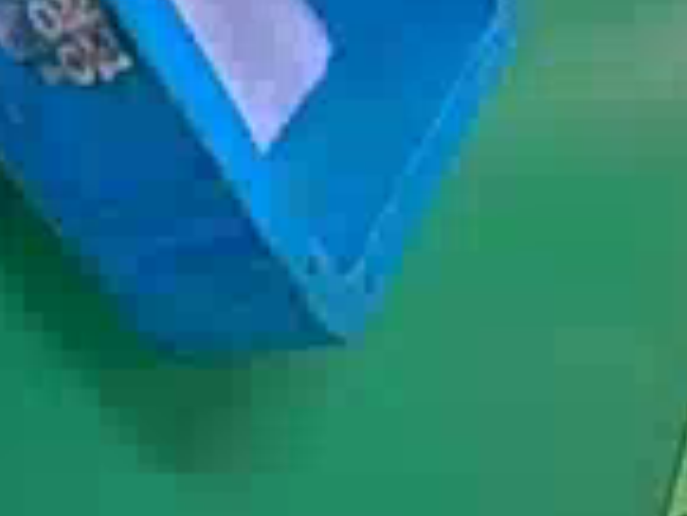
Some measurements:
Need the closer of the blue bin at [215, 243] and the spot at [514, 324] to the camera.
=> The blue bin at [215, 243]
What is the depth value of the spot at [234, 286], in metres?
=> Approximately 0.377 metres
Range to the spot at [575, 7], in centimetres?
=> Approximately 83.7 centimetres
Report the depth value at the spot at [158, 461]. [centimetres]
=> Approximately 42.7 centimetres
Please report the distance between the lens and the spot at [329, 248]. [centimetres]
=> Approximately 40.3 centimetres
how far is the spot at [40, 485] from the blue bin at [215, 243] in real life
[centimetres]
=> Approximately 11.5 centimetres
